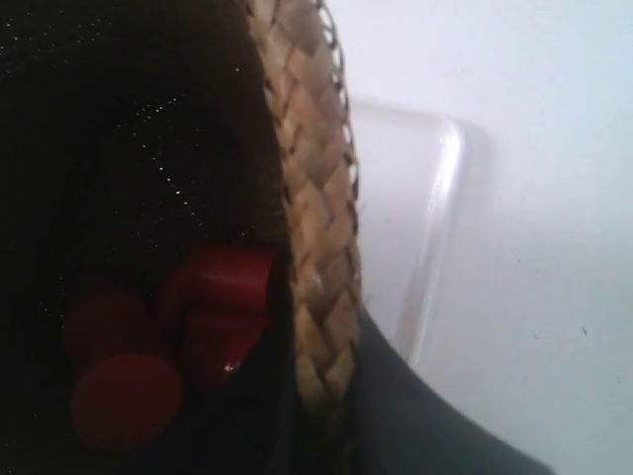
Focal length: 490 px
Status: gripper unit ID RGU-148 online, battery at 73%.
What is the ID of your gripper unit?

My gripper unit ID is RGU-148.

Tell me if point (569, 273) is beyond 46 centimetres from the camera. (Y/N)

N

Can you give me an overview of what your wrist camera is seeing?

I'm looking down past the braided rim of a woven container, with a dark inside holding several red objects. Beside it, a clear, flat item with a rounded corner lies on a plain white surface.

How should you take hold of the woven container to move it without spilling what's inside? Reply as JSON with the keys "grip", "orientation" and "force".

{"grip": "pinch the braided rim", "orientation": "keep it upright", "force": "gentle, so the weave isn't crushed"}

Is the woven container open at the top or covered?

It is open at the top.

